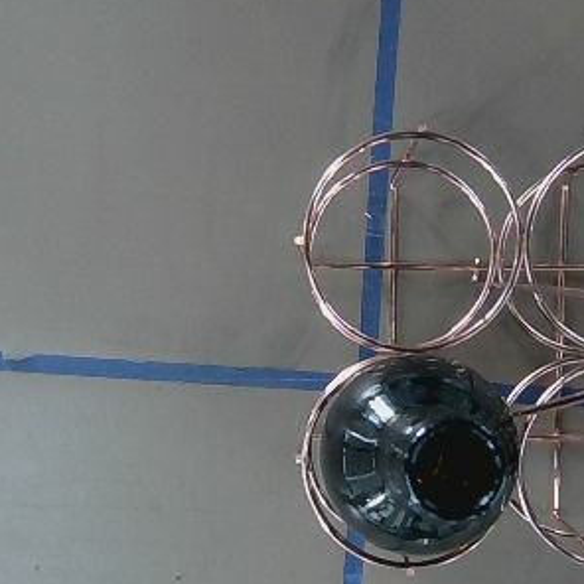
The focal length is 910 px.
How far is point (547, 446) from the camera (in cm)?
48.0
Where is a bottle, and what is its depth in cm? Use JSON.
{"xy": [419, 438], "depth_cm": 22.6}
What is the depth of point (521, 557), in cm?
48.6
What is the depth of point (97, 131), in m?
0.463
